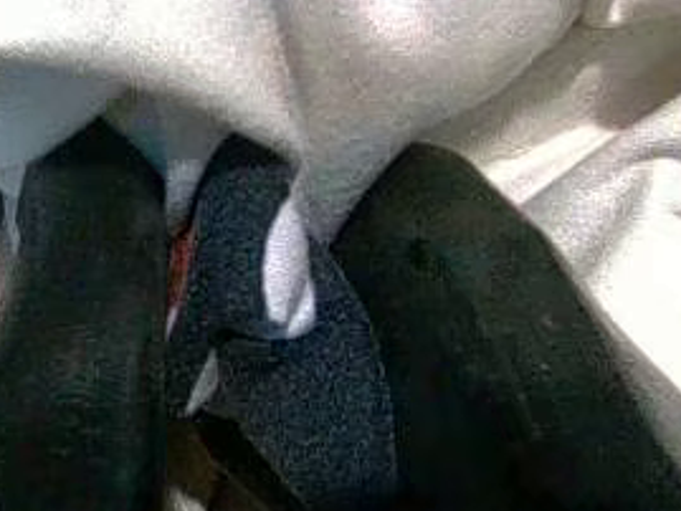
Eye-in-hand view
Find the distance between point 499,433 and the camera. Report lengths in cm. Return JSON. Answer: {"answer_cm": 6.6}
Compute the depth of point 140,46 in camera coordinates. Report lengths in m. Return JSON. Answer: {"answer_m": 0.070}
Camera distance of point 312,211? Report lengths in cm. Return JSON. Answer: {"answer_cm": 8.1}
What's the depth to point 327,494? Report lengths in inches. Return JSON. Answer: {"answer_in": 3.0}
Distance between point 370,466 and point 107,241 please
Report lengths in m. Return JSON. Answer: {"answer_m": 0.024}
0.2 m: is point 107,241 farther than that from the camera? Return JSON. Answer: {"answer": false}
